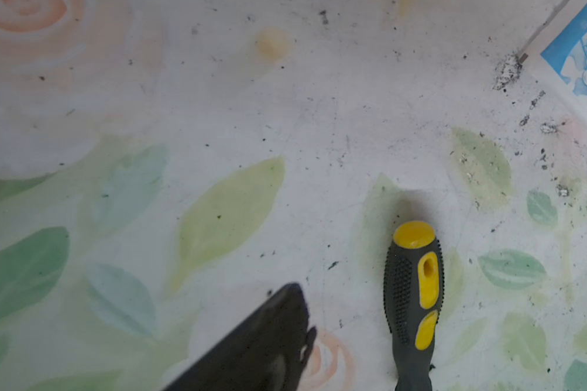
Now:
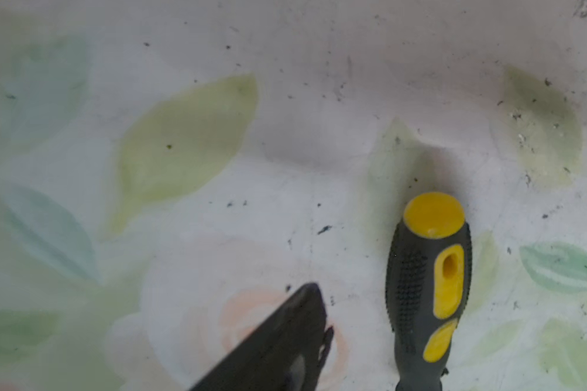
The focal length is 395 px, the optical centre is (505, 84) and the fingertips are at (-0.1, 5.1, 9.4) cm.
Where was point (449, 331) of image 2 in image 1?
[432, 322]
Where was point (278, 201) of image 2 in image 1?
[298, 247]
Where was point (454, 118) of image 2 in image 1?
[421, 167]
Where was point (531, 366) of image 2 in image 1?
[498, 357]
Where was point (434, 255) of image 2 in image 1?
[417, 260]
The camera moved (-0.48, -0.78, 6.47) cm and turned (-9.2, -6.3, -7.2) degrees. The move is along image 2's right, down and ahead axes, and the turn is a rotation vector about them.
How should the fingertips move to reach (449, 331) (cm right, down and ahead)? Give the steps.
In image 1: (432, 322)
Lens distortion: small
With the camera's turn undone = (432, 322) rotated by (9.2, 6.3, 7.2) degrees = (457, 232)
Parallax in y = 232 - 331 = -99 px
Pixels from centre = 232 - 84 = 148 px
Depth = (focal length * move down - pixels from centre * move ahead) / parallax = (395 * (-0.78) - 148 * 6.47) / (-99) = (-308.1 - 957.56) / (-99) = -1265.66 / (-99) = 12.8 cm
Right of the camera ~ -1.8 cm
Down from the camera ~ 7.5 cm
From the fingertips = (right, down, depth) - fingertips = (-1.8, 7.5, 12.8) - (-0.1, 5.1, 9.4) = (-1.7, 2.4, 3.4) cm
Would the fingertips close on that exact spot? no
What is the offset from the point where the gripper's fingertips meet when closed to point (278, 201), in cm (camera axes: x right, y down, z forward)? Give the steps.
In image 1: (298, 247)
Lens distortion: small
With the camera's turn undone = (298, 247) rotated by (9.2, 6.3, 7.2) degrees = (345, 149)
Parallax in x = 345 - 278 = 67 px
Pixels from centre = 345 - 505 = -160 px
Depth = (focal length * move right - pixels from centre * move ahead) / parallax = (395 * (-0.48) - (-160) * 6.47) / 67 = (-189.6 - (-1035.2)) / 67 = 845.6 / 67 = 12.6 cm
Right of the camera ~ -7.2 cm
Down from the camera ~ 3.5 cm
From the fingertips = (right, down, depth) - fingertips = (-7.2, 3.5, 12.6) - (-0.1, 5.1, 9.4) = (-7.1, -1.6, 3.2) cm
Would the fingertips close on that exact spot? no
